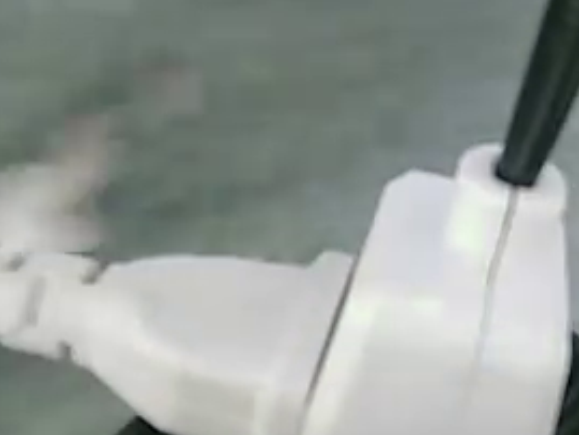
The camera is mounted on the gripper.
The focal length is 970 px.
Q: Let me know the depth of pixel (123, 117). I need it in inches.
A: 7.4 in
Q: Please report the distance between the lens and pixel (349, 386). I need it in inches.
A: 3.8 in
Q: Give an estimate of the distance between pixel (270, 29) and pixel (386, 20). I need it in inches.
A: 0.9 in
